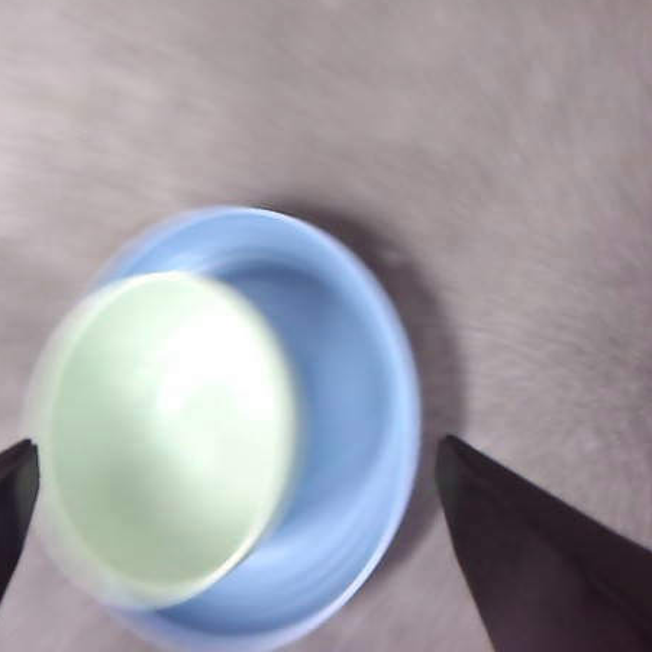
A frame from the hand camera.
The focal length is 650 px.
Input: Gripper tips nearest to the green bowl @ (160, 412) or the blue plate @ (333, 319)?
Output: It would be the blue plate.
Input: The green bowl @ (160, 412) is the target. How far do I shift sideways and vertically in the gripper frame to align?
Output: The gripper should go 4.0 cm left and 9.8 cm down.
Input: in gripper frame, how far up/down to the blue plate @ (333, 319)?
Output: Shift 3.7 cm down.
